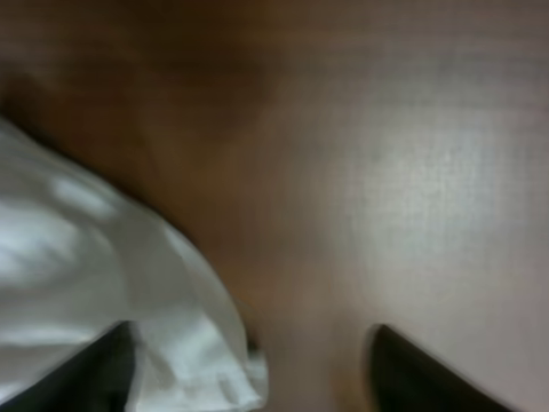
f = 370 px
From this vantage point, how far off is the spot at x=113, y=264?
about 5.4in

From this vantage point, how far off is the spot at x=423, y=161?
about 5.1in

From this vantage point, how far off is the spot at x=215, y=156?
about 4.8in

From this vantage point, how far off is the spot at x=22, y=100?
about 4.2in

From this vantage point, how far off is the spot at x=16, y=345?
about 5.6in

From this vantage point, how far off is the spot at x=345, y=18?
about 3.9in

